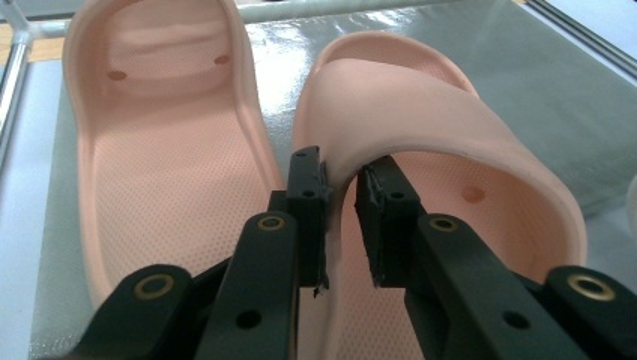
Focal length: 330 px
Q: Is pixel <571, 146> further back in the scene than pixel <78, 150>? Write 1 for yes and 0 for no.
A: 1
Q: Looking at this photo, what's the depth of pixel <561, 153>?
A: 8.6 in.
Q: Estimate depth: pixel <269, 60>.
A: 9.9 in.
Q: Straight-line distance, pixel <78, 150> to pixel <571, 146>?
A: 11.6 in.
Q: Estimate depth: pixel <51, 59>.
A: 9.2 in.
